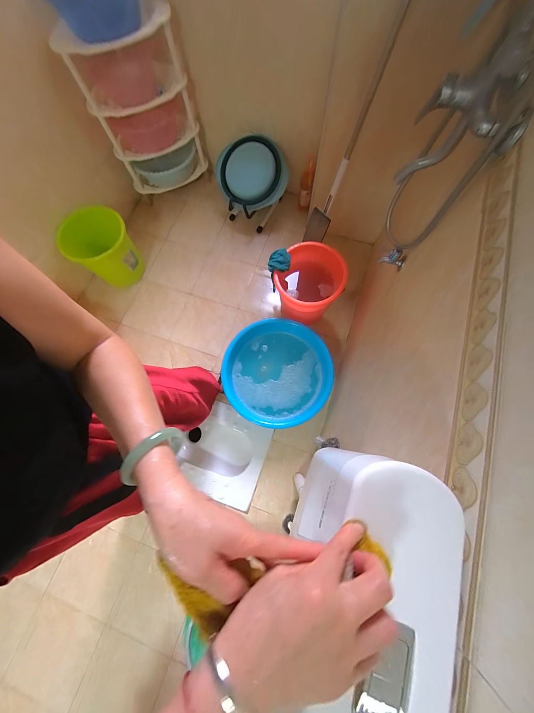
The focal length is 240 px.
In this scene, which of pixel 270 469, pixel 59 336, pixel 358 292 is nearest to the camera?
pixel 59 336

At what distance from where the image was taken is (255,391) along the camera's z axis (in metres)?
1.153

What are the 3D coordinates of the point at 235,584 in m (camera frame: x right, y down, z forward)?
(-0.026, 0.186, 0.199)

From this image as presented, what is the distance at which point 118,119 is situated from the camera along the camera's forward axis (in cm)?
111.1

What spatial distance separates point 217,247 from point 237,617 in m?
1.603

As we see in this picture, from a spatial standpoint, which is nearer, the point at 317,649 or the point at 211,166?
the point at 317,649

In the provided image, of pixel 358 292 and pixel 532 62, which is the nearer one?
pixel 532 62

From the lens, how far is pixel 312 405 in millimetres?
1122

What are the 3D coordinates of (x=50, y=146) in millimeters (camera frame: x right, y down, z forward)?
(-971, -939, 1095)

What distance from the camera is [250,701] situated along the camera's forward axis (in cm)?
15.8

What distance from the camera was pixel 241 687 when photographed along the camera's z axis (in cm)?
16.1

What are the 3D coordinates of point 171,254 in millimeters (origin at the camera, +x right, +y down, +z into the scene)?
(-571, -613, 1470)

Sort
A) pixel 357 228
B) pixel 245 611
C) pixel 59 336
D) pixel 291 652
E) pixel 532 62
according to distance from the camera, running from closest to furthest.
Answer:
pixel 291 652
pixel 245 611
pixel 59 336
pixel 532 62
pixel 357 228

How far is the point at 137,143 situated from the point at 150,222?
432 mm

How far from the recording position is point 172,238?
156.7 cm

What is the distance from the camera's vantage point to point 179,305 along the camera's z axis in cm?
138.2

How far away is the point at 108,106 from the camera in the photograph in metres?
1.077

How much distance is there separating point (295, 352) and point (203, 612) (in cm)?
102.5

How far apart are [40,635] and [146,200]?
2.177 m

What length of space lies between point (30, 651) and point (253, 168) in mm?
2365

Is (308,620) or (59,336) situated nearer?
(308,620)

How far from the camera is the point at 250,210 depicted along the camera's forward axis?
1.351 m

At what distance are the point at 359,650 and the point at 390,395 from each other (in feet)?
1.531
